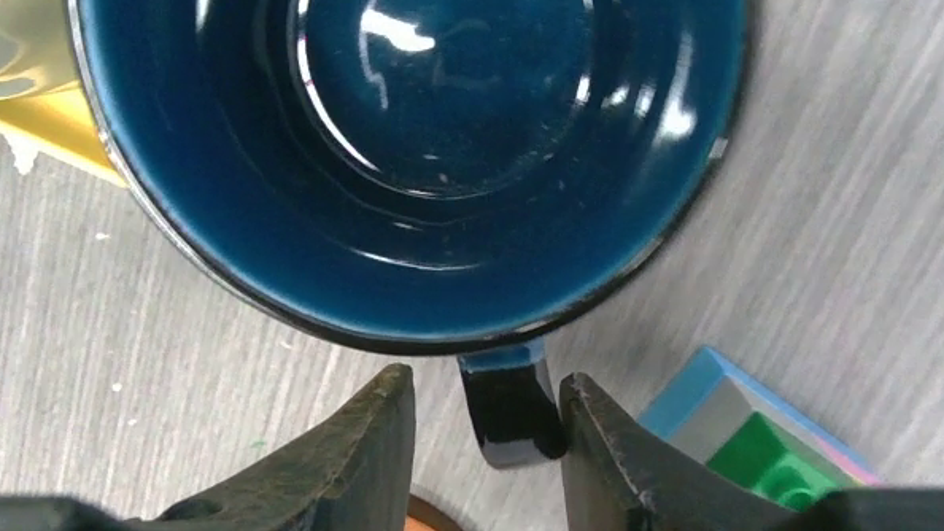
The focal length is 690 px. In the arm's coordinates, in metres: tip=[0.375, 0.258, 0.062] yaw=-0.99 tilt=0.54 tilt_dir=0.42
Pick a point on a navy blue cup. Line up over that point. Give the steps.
Navy blue cup: at (413, 96)
Where the gripper would land: (483, 387)
Offset right in the picture ≈ -0.013 m
Offset up in the picture ≈ 0.059 m
Picture right, in the arm's axes = (cos(yaw), sin(yaw)) = (cos(-0.99), sin(-0.99)) = (0.549, -0.836)
Picture up, in the arm's axes = (-sin(yaw), cos(yaw)) = (0.836, 0.549)
Move = offset right · picture right + offset up · picture up = -0.013 · (0.549, -0.836) + 0.059 · (0.836, 0.549) = (0.042, 0.043) m
New position = tip + move = (0.375, 0.258) + (0.042, 0.043) = (0.417, 0.301) m
Distance to move = √(0.042² + 0.043²) = 0.060 m
Lined up before moving (within 0.02 m)? 0.060 ≥ 0.02, so no
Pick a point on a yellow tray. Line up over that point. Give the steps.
Yellow tray: at (48, 120)
Where the gripper would land: (483, 387)
Offset right in the picture ≈ -0.103 m
Offset up in the picture ≈ 0.053 m
Picture right, in the arm's axes = (cos(yaw), sin(yaw)) = (cos(-0.99), sin(-0.99)) = (0.549, -0.836)
Picture up, in the arm's axes = (-sin(yaw), cos(yaw)) = (0.836, 0.549)
Move = offset right · picture right + offset up · picture up = -0.103 · (0.549, -0.836) + 0.053 · (0.836, 0.549) = (-0.012, 0.115) m
New position = tip + move = (0.375, 0.258) + (-0.012, 0.115) = (0.363, 0.373) m
Distance to move = √((-0.012)² + 0.115²) = 0.116 m
Lined up before moving (within 0.02 m)? 0.116 ≥ 0.02, so no
